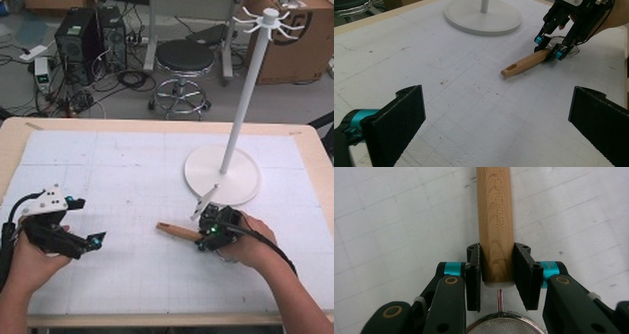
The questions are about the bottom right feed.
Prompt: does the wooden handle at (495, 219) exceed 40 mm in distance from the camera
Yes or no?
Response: yes

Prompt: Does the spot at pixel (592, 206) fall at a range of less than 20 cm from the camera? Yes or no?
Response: yes

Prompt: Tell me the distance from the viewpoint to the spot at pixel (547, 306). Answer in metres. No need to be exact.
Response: 0.06 m

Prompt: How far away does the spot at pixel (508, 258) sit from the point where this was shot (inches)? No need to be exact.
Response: 3 in

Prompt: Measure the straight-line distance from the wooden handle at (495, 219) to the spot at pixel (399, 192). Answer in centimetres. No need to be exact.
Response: 8 cm

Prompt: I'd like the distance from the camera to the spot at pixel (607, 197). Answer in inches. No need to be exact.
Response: 4 in

